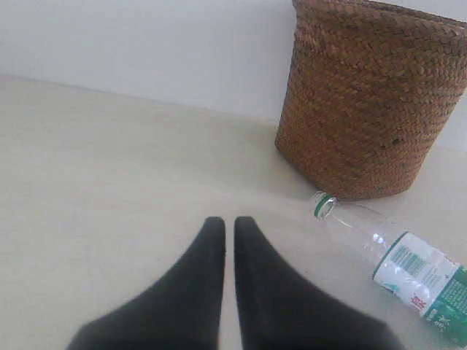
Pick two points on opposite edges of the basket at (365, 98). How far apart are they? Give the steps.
Actual span ~ 20.8 cm
Edge pixels: (284, 101), (445, 121)
Span in the image = sqrt((445 - 284)**2 + (121 - 101)**2) = 162 px
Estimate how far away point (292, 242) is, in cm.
41.2
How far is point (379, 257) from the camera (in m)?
0.414
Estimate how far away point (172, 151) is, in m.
0.534
